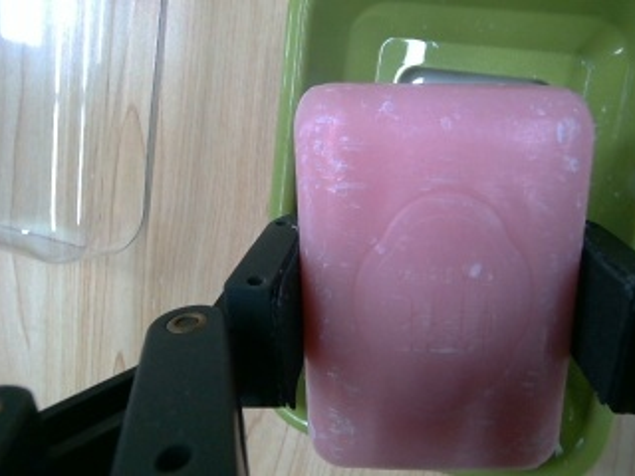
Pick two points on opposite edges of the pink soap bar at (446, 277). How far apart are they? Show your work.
True size ~ 5.3 cm
Edges: (304, 277), (576, 277)
Size in pixels = 576 - 304 = 272 px
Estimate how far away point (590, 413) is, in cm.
8.9
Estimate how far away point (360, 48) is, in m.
0.116
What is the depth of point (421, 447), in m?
0.091
